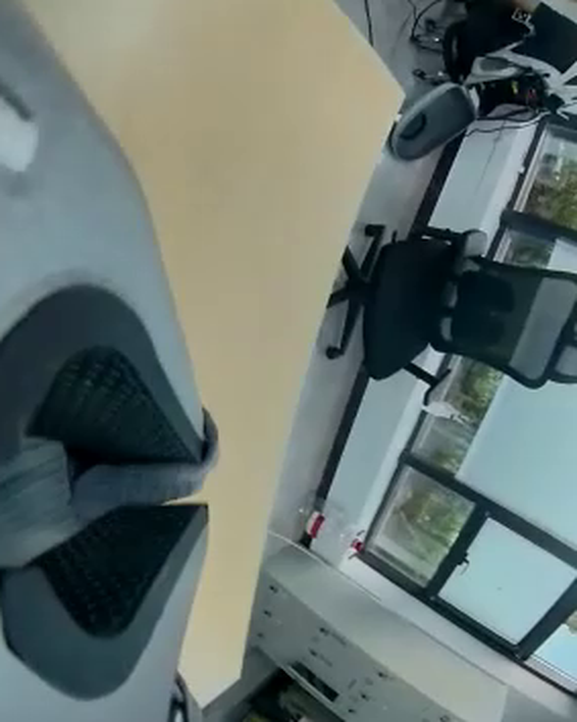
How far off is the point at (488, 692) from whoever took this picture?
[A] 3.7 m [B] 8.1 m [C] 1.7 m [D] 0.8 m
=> D
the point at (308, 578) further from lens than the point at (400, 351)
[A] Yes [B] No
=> A
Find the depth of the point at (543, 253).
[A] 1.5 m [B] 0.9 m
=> A
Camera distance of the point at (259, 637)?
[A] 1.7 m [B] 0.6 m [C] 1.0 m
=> A
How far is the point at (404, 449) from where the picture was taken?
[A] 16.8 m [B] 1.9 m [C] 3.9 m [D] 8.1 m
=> B
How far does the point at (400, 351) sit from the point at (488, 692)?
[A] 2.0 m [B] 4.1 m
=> A
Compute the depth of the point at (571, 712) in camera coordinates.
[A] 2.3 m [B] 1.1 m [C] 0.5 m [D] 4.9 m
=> C
